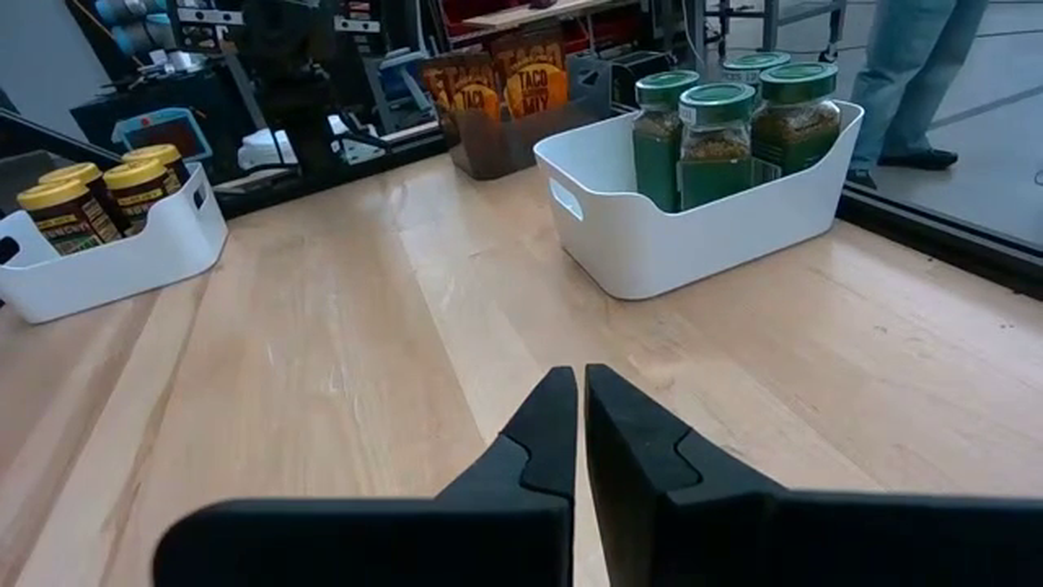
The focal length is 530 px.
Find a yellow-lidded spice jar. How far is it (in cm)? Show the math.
Pixel: (74, 222)
Endpoints: (45, 235), (94, 197)
Size in pixels = √((94 - 45)² + (235 - 197)²) = 62 px
Real size ≈ 5.3 cm
Distance = focal length × real size / size in pixels = 530 × 5.3 / 62 = 45.3 cm
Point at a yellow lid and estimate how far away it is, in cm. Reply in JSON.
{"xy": [49, 194], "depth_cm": 46.3}
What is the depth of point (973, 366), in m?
0.255
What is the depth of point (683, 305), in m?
0.338
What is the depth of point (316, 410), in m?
0.321
